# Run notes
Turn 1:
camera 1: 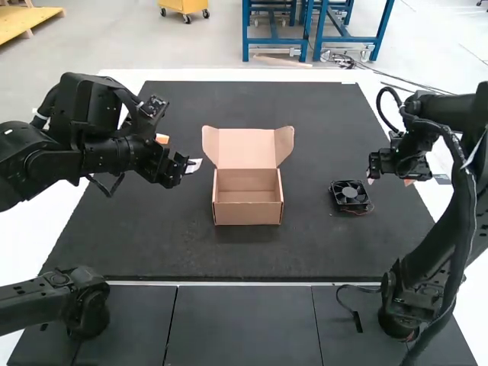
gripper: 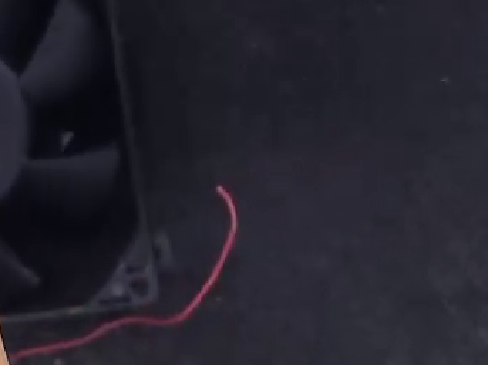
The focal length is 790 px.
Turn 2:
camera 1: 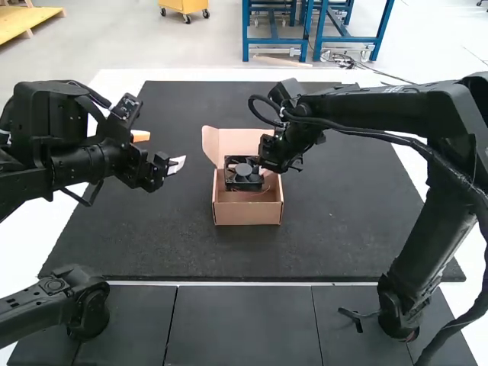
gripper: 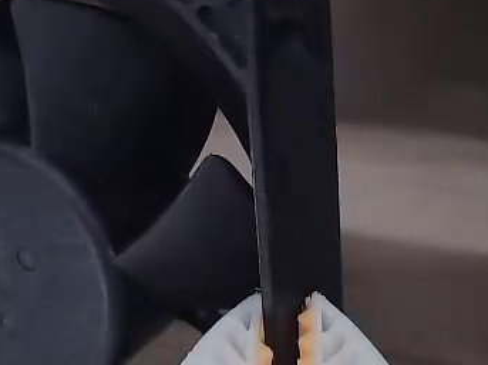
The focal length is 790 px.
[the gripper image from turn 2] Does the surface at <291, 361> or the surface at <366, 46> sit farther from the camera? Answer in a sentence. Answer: Of the two, the surface at <291, 361> and the surface at <366, 46>, the farther is the surface at <366, 46>.
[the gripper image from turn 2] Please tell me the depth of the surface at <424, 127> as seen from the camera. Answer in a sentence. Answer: The camera sees the surface at <424, 127> at a depth of 23.1cm.
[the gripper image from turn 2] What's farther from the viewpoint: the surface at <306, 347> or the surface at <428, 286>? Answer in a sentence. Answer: Ranking the surface at <306, 347> and the surface at <428, 286> by depth, the farther comes out as the surface at <428, 286>.
